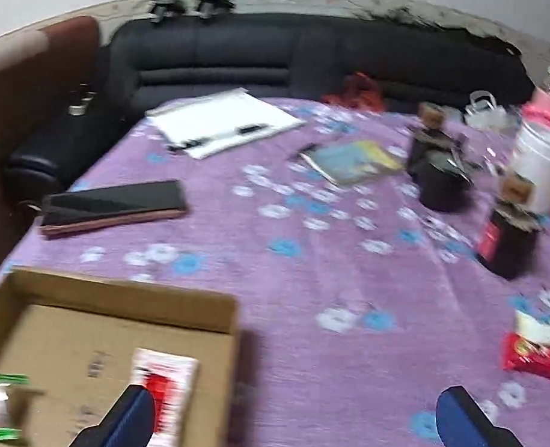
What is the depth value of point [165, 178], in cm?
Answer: 43.2 centimeters.
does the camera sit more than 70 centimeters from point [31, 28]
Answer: Yes.
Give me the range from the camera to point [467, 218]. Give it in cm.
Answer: 38.6 centimeters.
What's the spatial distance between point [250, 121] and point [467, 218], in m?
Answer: 0.344 meters.
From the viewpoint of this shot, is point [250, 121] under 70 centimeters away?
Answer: Yes.
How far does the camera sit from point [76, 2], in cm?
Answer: 142.3 centimeters.
